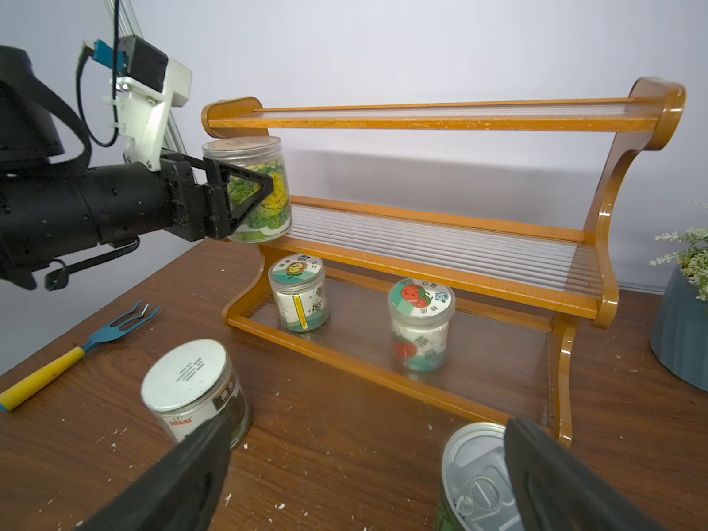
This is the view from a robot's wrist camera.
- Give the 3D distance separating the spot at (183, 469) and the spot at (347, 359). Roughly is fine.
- 35 cm
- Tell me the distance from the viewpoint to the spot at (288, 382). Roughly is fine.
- 42 cm
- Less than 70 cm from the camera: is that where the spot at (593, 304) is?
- yes
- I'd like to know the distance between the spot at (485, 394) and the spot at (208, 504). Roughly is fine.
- 36 cm
